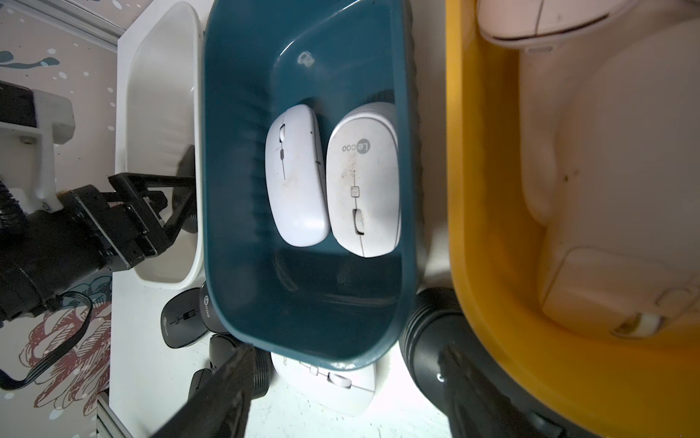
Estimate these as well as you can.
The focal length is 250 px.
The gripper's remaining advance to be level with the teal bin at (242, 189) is 136 mm.
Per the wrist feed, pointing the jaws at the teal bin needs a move up.
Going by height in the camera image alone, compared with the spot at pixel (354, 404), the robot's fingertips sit higher.
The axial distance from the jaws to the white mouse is 45 mm.
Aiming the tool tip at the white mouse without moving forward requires 14 mm to the left and 90 mm down.
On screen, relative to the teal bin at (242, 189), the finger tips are lower.
